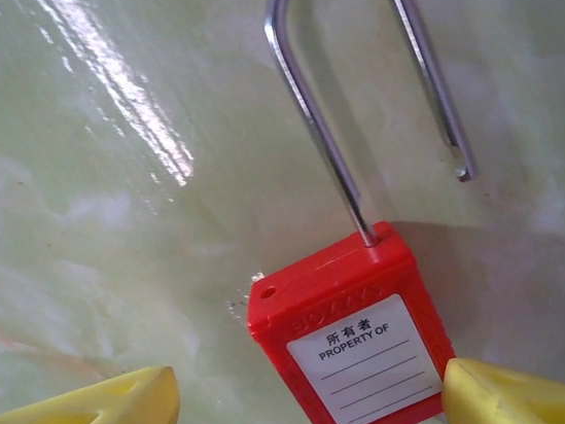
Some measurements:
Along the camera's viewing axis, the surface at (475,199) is 95 mm out.
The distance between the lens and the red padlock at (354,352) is 89 mm.
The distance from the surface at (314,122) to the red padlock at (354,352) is 53 mm.
